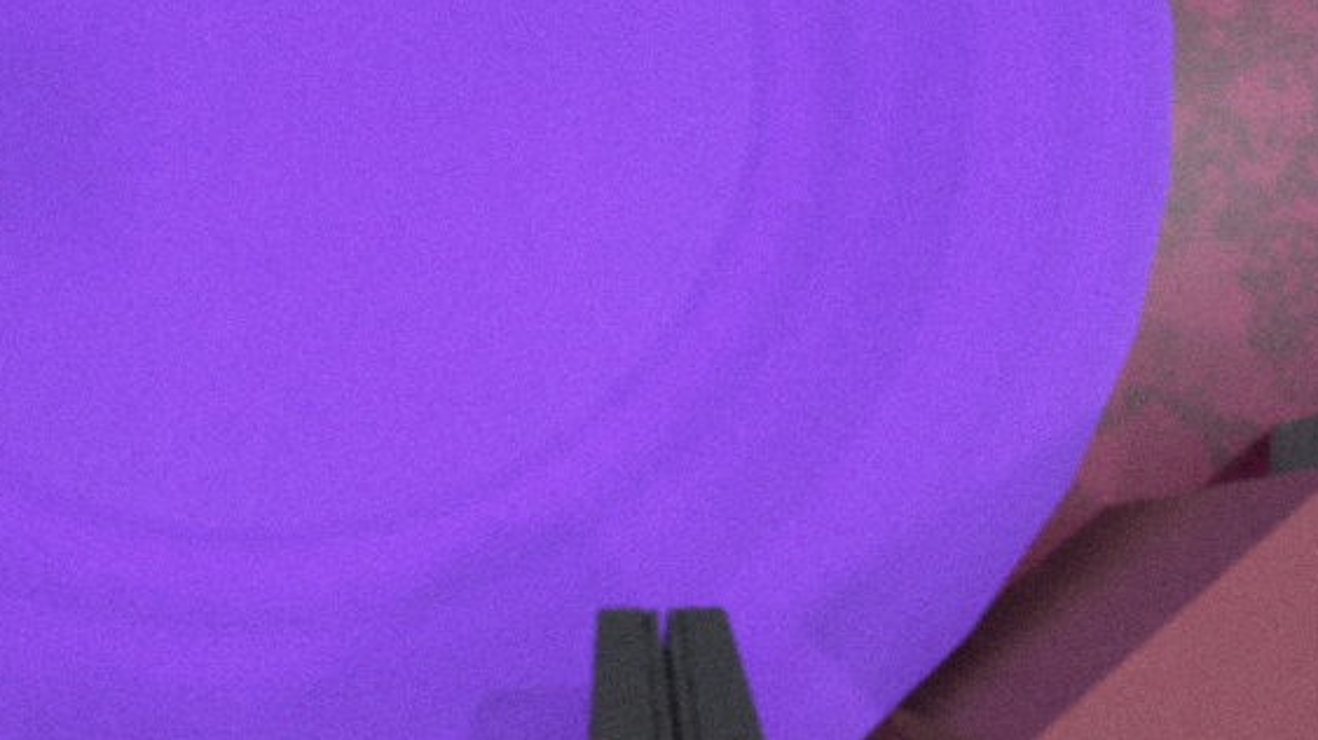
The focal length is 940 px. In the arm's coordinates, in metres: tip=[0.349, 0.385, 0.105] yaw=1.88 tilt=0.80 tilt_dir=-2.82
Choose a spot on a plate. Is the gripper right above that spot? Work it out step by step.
Plate: pixel (441, 378)
Going straight down, the gripper lands at: (650, 641)
Error right in the image ~ -0.027 m
Error up in the image ~ 0.036 m
Image right, in the arm's axes = (cos(yaw), sin(yaw)) = (cos(1.88), sin(1.88)) = (-0.304, 0.953)
Image up, in the arm's axes = (-sin(yaw), cos(yaw)) = (-0.953, -0.304)
Move = error right * image right + error up * image up = -0.027 * (-0.304, 0.953) + 0.036 * (-0.953, -0.304) = (-0.026, -0.037) m
Goal = tip + move = (0.349, 0.385) + (-0.026, -0.037) = (0.323, 0.348) m
Distance to move = sqrt((-0.026)**2 + (-0.037)**2) = 0.045 m
Lined up (within 0.02 m)? 0.045 >= 0.02, so no
